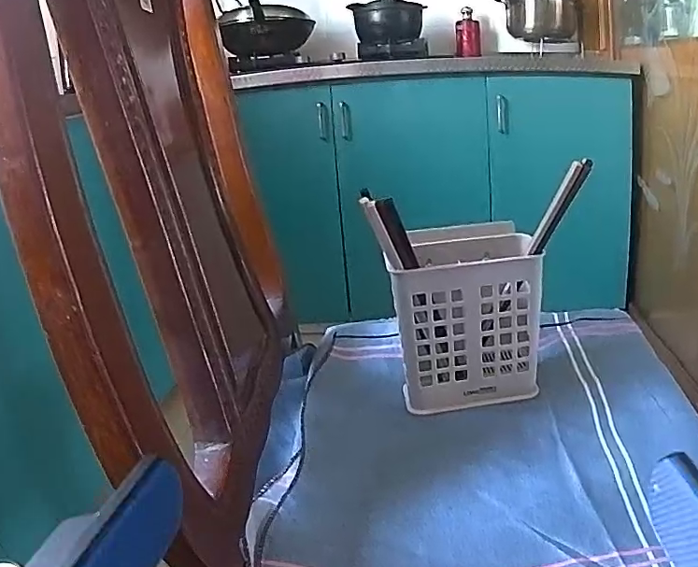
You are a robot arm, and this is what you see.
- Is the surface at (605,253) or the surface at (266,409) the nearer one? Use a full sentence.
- Comparing how far the surface at (605,253) and the surface at (266,409) are from the camera, the nearer is the surface at (266,409).
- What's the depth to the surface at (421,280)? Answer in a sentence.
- The distance from the camera to the surface at (421,280) comes out to 50.5 centimeters.
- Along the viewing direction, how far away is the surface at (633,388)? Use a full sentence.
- From the lens, the surface at (633,388) is about 51.5 centimeters away.
